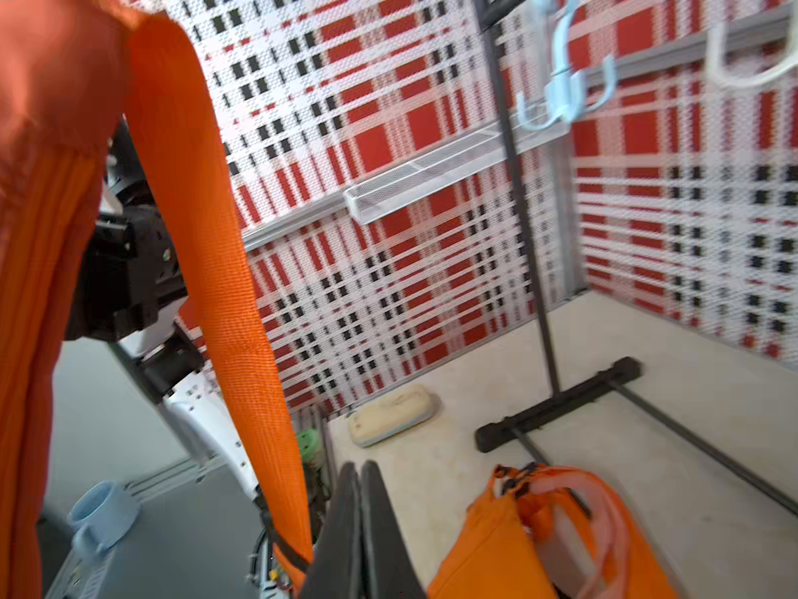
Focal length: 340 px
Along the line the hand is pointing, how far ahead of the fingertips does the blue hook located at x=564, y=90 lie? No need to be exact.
Around 30 cm forward.

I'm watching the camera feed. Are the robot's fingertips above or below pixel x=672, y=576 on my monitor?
The robot's fingertips appear above pixel x=672, y=576 in the image.

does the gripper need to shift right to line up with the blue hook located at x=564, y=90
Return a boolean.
True

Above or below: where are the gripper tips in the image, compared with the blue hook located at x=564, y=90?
The gripper tips appear below the blue hook located at x=564, y=90 in the image.

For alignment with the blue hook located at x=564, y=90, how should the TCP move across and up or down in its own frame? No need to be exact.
You'd move 20 cm right and 11 cm up.

